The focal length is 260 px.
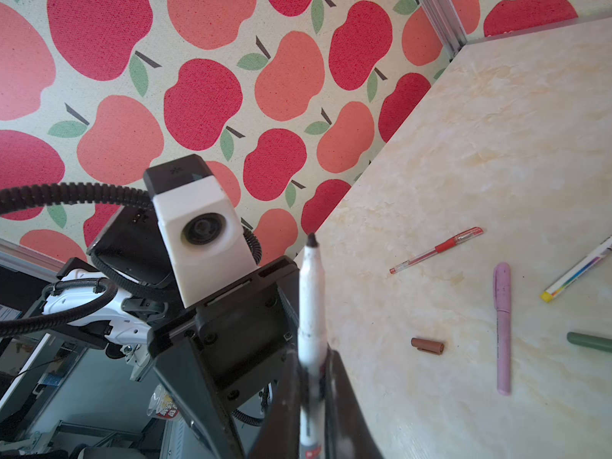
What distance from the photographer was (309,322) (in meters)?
0.083

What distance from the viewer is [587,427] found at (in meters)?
0.224

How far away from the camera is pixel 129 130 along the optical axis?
0.544 metres

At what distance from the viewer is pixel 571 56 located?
0.386 meters

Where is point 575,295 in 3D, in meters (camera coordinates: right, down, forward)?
(0.280, 0.065, 0.264)

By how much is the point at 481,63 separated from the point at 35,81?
881 millimetres

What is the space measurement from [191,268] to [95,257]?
10.1cm

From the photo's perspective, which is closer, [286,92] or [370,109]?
[286,92]

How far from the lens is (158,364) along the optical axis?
0.135 m

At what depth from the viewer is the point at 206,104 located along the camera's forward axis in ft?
1.846

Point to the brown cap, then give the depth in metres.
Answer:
(427, 345), 0.344 metres

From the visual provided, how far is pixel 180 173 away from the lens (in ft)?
0.420

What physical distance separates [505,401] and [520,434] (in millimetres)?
26

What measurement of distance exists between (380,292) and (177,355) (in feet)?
1.226

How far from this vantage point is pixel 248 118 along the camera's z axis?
1.963 ft

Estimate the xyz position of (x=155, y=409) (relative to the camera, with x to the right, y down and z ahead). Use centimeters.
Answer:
(-40.8, 45.4, 72.5)

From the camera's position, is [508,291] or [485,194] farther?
[485,194]

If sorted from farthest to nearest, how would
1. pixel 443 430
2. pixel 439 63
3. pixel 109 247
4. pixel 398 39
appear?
pixel 439 63 > pixel 398 39 > pixel 443 430 > pixel 109 247
